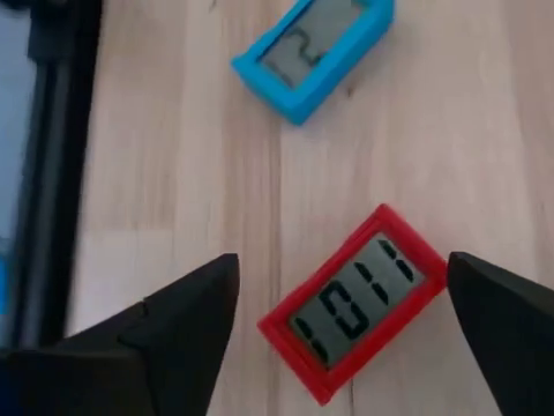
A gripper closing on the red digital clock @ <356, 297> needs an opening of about 3.3cm.
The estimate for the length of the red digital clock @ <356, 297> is 6.2cm.
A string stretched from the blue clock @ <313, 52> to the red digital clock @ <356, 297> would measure 9.7cm.
